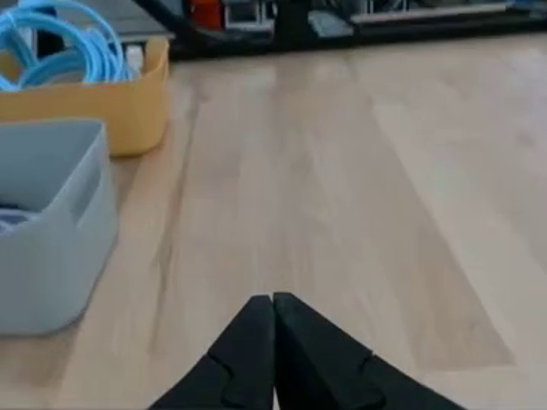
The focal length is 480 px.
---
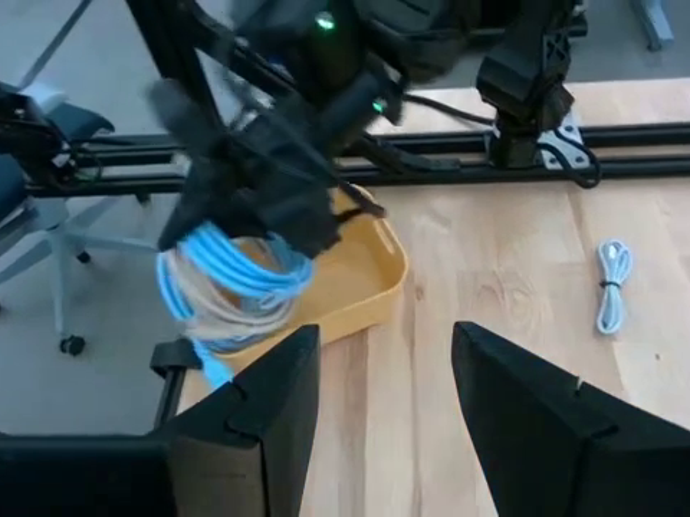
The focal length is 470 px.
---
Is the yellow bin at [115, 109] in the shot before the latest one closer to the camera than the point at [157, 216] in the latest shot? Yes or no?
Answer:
Yes
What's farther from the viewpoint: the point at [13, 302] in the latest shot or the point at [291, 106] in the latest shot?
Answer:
point at [13, 302] in the latest shot
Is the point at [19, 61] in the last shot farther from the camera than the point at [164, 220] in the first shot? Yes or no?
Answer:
Yes
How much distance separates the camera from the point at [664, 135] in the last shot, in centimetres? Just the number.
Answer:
56.1
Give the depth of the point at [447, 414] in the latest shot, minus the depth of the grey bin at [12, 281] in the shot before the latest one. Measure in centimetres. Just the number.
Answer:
17.9
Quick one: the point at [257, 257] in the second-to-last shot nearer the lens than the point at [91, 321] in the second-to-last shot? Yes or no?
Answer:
No
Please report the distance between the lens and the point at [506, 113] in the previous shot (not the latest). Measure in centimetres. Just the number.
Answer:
50.2
